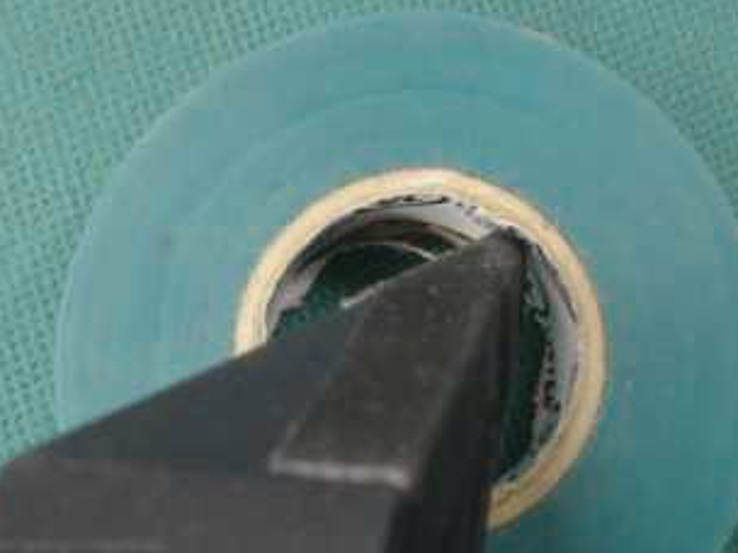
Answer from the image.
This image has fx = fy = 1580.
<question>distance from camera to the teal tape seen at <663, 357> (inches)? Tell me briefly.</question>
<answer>Close to 6.2 inches.</answer>
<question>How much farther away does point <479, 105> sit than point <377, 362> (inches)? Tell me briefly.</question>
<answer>Approximately 1.9 inches.</answer>
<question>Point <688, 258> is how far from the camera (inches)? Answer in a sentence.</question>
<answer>I'd say 6.3 inches.</answer>
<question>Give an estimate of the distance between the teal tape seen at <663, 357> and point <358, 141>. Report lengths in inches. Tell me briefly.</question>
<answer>approx 1.5 inches</answer>
